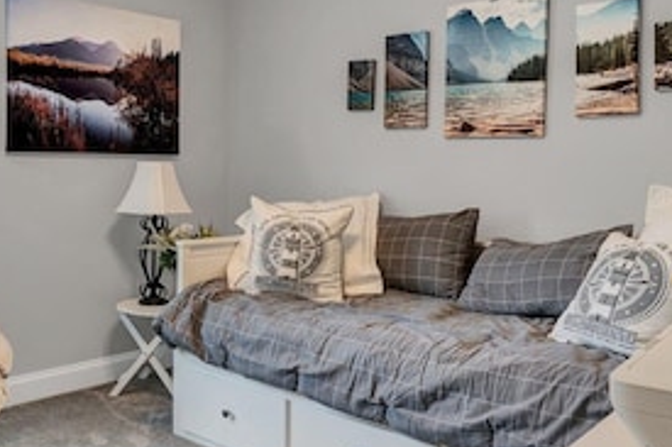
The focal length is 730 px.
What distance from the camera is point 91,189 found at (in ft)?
12.1

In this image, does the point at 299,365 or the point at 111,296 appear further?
the point at 111,296

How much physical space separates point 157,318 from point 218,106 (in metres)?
1.60

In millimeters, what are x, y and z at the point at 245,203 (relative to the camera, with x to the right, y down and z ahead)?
(-567, -126, 4399)

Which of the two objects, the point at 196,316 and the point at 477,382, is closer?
the point at 477,382

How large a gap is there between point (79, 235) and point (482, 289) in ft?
6.64

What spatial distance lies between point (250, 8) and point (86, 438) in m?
2.58

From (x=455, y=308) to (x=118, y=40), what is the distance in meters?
2.22

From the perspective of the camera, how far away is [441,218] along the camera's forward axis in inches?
134

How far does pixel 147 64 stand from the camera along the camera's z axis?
12.7 ft

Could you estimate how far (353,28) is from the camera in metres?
3.83

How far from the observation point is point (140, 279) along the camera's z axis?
3.99 m

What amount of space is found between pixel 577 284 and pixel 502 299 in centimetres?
30

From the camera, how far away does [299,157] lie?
13.4 feet

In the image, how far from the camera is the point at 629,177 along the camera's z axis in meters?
3.05

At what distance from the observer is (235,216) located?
14.6ft

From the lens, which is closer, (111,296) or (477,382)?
(477,382)

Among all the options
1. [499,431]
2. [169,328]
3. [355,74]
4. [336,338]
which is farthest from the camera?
[355,74]

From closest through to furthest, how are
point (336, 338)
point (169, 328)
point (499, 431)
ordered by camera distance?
point (499, 431), point (336, 338), point (169, 328)

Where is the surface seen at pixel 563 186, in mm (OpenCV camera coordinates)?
(946, -165, 3221)

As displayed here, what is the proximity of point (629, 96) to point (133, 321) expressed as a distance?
2.66 m

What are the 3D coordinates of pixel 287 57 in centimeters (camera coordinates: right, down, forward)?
(-29, -96, 411)

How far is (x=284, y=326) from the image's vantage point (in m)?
2.73
